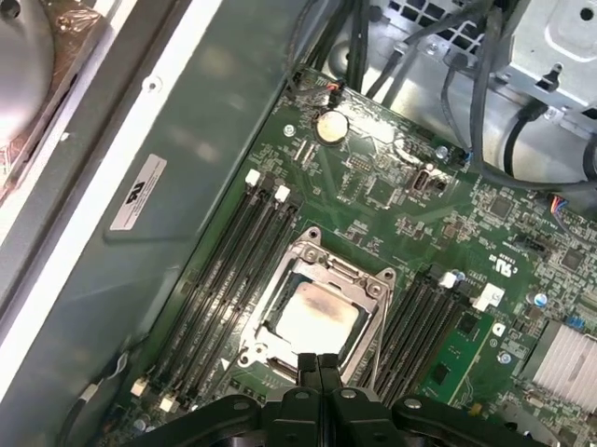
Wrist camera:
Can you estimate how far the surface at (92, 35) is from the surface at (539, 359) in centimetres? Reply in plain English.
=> Looks like 37.1cm.
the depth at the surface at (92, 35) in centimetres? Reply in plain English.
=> 25.8cm.
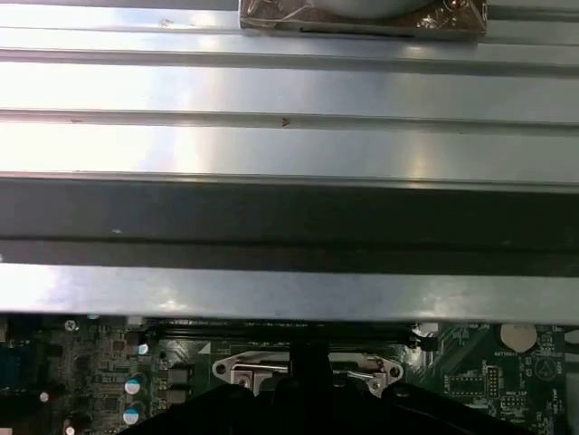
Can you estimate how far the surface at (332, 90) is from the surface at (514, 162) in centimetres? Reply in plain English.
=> Looks like 12.3cm.
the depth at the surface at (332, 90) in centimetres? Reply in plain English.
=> 23.2cm.
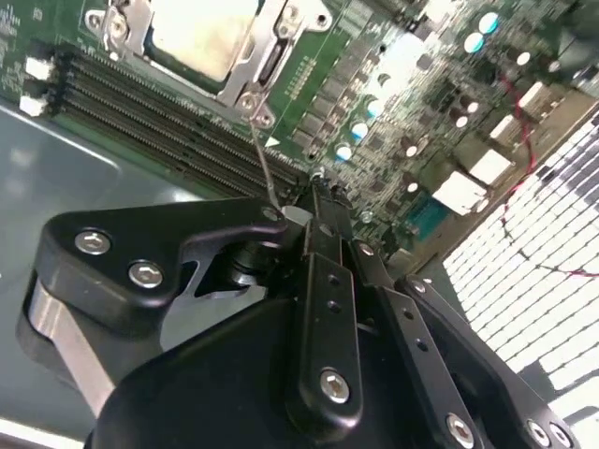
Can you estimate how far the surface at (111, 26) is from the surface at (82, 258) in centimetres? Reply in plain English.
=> Looks like 15.5cm.
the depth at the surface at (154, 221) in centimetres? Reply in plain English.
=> 8.3cm.
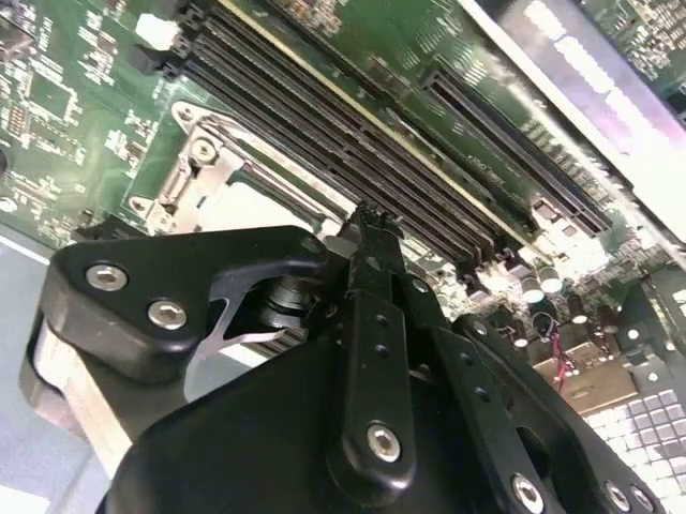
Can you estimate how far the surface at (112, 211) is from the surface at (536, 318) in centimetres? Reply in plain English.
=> Looks like 20.0cm.
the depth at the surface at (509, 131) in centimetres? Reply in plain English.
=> 13.8cm.
